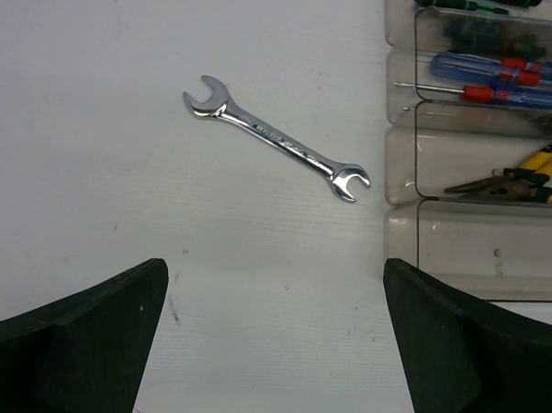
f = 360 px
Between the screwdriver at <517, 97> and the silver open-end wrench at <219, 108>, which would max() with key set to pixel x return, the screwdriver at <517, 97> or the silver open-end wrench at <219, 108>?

the screwdriver

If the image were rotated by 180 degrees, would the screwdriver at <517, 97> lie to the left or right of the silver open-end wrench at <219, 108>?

left

